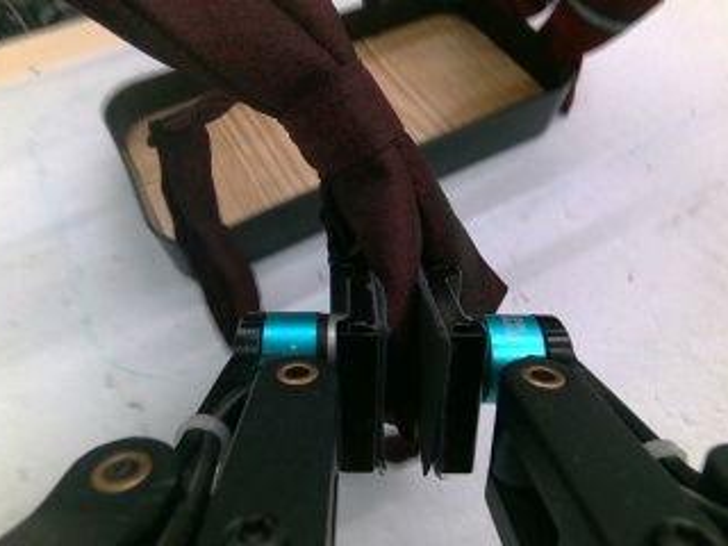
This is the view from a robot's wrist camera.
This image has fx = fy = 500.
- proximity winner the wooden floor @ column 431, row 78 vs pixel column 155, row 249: pixel column 155, row 249
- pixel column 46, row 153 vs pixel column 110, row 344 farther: pixel column 46, row 153
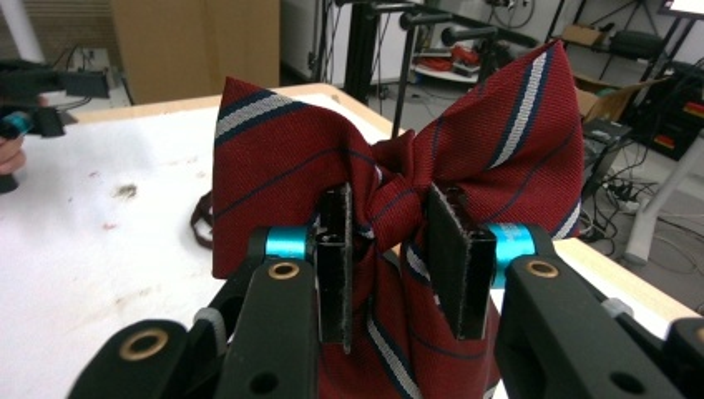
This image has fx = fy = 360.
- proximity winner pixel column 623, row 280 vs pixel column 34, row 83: pixel column 34, row 83
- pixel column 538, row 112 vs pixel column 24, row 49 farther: pixel column 24, row 49
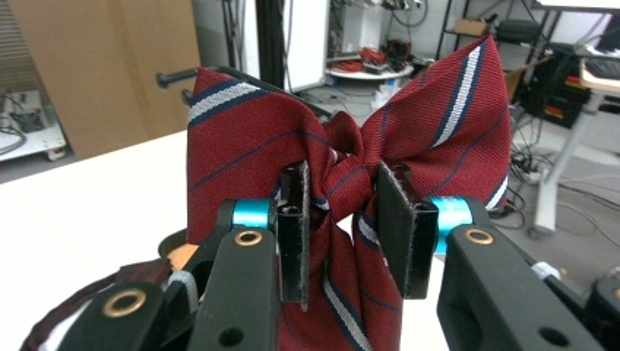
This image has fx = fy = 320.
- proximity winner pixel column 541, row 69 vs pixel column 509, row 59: pixel column 541, row 69
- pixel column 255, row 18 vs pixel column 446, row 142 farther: pixel column 255, row 18
